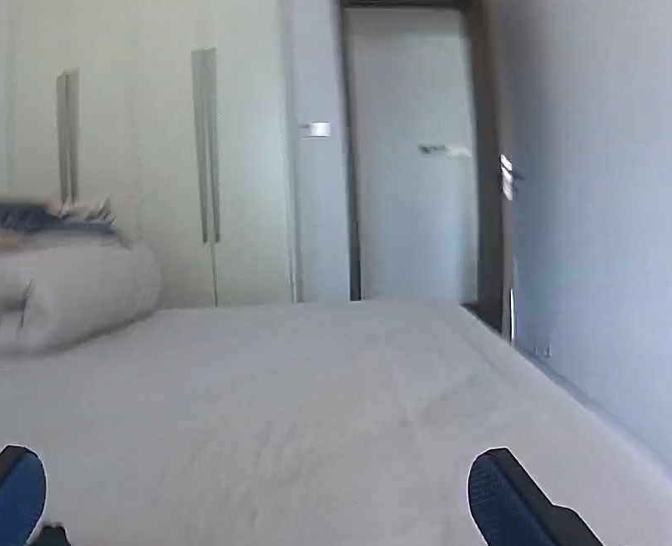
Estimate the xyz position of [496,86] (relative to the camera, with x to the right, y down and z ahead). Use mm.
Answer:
(706, -794, 2032)

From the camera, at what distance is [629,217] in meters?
1.46

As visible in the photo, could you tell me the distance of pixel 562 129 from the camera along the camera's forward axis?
182.4 centimetres

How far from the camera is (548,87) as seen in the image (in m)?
1.88

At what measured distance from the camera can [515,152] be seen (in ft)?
7.09

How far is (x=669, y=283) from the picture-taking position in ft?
4.17

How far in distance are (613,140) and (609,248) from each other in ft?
1.18

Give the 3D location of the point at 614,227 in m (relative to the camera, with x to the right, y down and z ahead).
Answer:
(0.940, -0.163, 1.536)

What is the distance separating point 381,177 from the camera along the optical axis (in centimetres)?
325.7

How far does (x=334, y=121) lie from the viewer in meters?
2.65

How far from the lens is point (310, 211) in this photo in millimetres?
2670

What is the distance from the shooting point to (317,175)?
265.9 cm

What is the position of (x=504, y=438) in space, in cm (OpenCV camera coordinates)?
(17.5, 16.2, 48.1)
